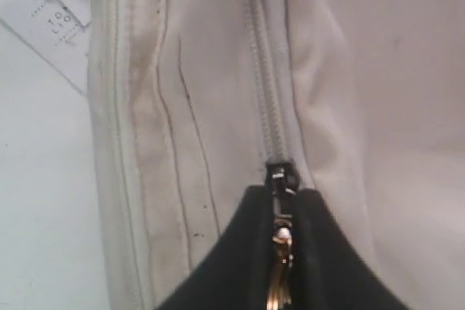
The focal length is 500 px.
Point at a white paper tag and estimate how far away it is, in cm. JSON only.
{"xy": [45, 25], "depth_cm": 31.1}
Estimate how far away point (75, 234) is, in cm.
30.2
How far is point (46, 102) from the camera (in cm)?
30.7
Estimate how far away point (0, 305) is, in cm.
29.6
